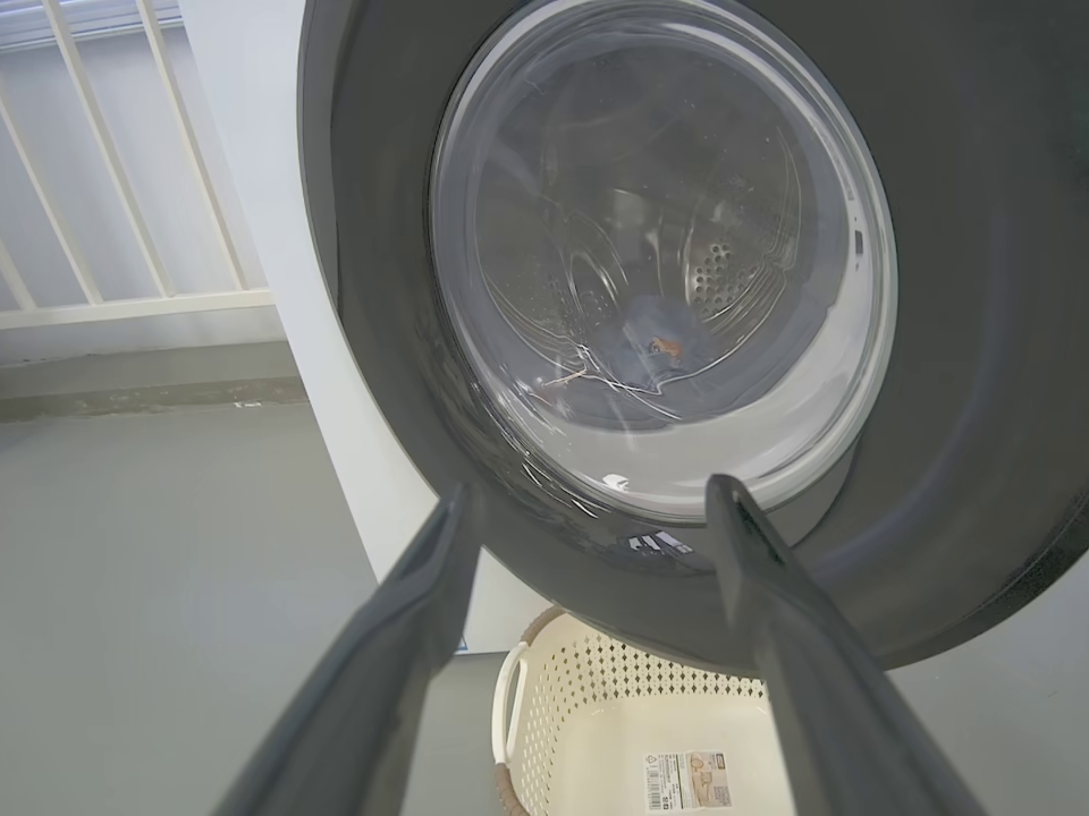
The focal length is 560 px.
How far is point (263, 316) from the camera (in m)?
1.18
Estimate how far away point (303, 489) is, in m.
0.93
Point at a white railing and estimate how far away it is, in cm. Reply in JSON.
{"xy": [35, 315], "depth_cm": 110.2}
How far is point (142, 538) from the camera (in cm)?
83.6
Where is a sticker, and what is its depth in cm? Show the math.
Pixel: (685, 778)
Endpoints: (644, 784), (727, 779)
Span in the image = sqrt((727 - 644)**2 + (784 - 779)**2) = 83 px
Physical span ~ 7.5 cm
Depth = focal length * physical span / span in the image = 560 * 7.5 / 83 = 50.6 cm
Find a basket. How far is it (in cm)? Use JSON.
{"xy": [635, 734], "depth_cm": 53.7}
